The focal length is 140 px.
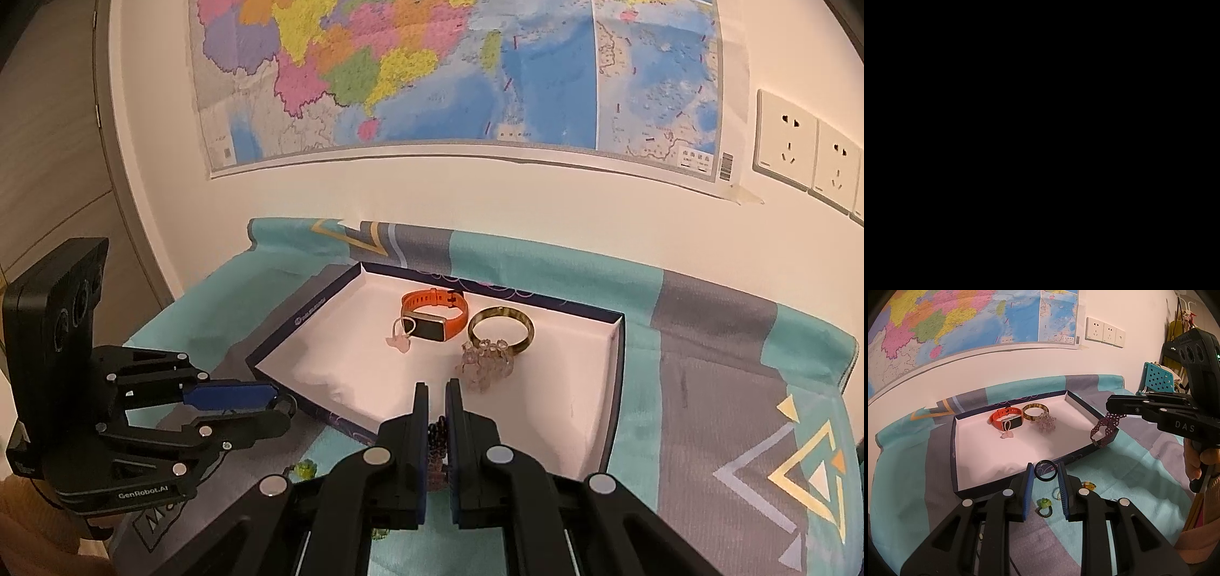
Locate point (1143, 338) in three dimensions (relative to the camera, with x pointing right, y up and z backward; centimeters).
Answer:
(56.7, 54.4, -47.8)

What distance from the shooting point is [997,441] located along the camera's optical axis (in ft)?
0.793

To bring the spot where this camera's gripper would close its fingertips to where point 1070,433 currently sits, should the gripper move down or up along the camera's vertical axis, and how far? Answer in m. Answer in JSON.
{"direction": "up", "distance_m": 0.033}

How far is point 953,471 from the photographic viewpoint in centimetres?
15.6

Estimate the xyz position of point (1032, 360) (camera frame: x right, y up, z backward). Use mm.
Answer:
(-35, 209, -352)

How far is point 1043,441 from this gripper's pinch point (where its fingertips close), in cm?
12.0

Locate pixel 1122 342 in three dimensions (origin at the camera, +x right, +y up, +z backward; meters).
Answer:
(0.357, 0.412, -0.445)

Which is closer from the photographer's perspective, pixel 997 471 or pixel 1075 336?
pixel 997 471

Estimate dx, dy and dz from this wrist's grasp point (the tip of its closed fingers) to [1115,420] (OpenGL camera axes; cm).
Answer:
(9.0, 5.0, -2.5)

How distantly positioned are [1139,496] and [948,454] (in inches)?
13.69

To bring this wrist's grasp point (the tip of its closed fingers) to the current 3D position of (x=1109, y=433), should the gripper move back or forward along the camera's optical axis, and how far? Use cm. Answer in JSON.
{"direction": "forward", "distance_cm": 3.2}

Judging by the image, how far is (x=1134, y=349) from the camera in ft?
1.660

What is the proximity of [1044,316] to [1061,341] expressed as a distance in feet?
0.327

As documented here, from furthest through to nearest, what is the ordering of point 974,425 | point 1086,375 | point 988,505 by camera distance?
point 1086,375 → point 974,425 → point 988,505

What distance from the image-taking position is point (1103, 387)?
0.526 m

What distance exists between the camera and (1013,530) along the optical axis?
13.2 cm

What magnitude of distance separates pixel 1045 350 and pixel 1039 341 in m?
0.036

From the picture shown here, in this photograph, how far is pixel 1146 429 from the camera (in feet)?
0.991

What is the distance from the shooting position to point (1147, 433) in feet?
0.941

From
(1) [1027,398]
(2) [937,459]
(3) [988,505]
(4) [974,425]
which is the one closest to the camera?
(3) [988,505]

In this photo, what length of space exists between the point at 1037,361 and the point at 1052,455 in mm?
285

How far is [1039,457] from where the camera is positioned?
0.221 meters

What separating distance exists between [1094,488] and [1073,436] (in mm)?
116

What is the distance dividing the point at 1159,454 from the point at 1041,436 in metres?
0.279

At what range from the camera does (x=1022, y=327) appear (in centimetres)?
27.5

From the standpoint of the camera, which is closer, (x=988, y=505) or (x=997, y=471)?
(x=988, y=505)
